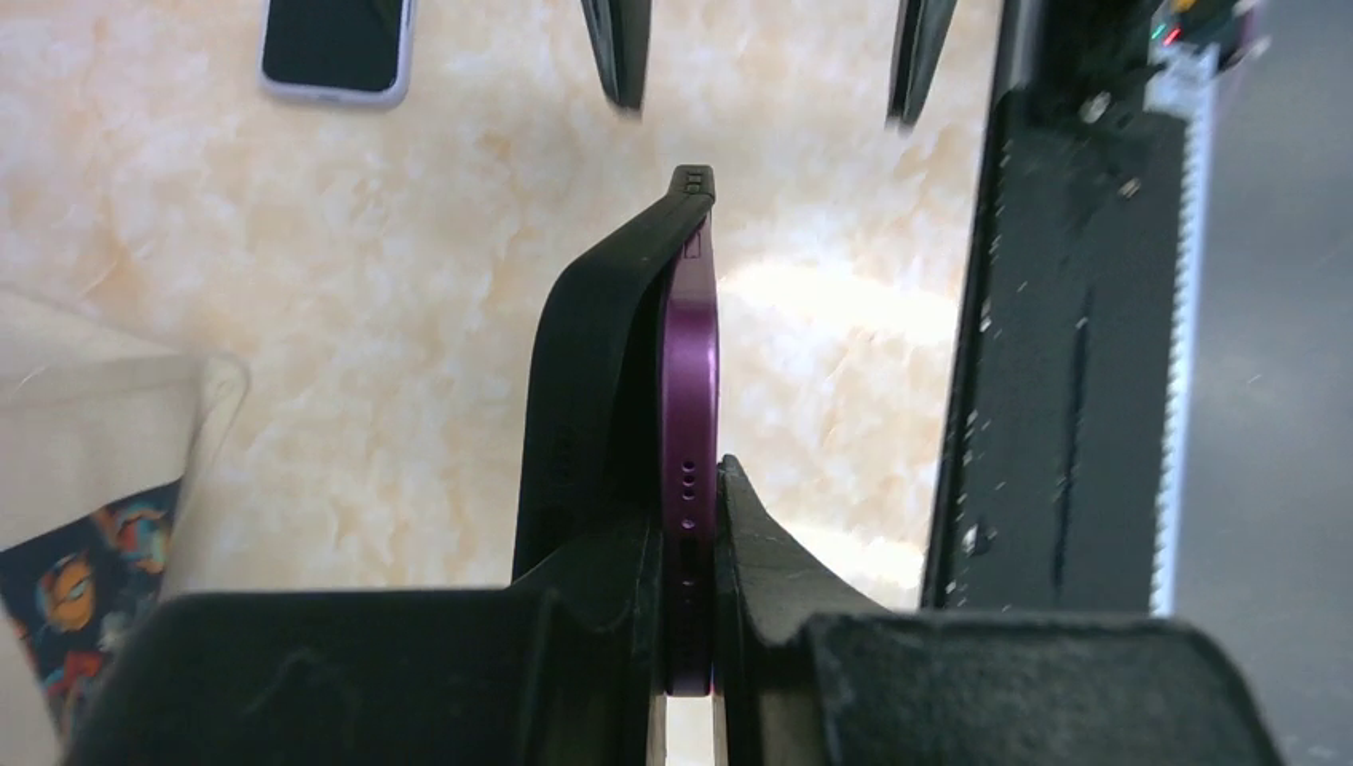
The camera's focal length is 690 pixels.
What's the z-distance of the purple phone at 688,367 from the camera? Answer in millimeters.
~91 mm.
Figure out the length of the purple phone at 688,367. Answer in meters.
~0.077 m.
